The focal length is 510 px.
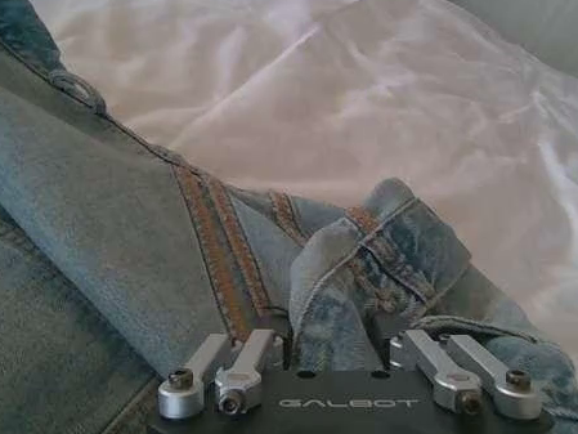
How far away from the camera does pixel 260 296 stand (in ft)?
0.89

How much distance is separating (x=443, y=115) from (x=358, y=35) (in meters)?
0.20

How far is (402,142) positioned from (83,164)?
33.6 cm

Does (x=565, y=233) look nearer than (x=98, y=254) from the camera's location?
No

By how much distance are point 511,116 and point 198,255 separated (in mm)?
655

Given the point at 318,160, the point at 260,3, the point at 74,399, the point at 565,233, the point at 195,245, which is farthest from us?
the point at 260,3

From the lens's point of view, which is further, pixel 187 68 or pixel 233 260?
pixel 187 68

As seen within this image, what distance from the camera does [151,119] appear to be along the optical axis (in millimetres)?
392

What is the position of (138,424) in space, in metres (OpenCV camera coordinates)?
(-0.064, 0.088, 0.216)

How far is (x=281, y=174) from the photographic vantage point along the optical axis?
39.8 centimetres

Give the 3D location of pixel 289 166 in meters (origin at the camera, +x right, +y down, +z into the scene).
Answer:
(0.000, -0.041, 0.410)

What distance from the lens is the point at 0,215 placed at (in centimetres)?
25.2

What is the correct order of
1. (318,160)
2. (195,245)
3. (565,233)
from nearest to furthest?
(195,245) → (318,160) → (565,233)

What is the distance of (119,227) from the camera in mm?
247

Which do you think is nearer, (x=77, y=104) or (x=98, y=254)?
(x=98, y=254)

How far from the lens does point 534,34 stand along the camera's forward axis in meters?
3.00

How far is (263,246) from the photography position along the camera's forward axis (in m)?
0.29

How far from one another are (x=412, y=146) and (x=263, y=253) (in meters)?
0.28

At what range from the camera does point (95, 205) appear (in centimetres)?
24.7

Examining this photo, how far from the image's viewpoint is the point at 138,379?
0.745 feet

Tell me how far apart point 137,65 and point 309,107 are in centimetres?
16.4

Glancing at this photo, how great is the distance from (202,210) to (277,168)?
0.12m

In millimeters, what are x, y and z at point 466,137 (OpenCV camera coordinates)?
(213, -96, 594)
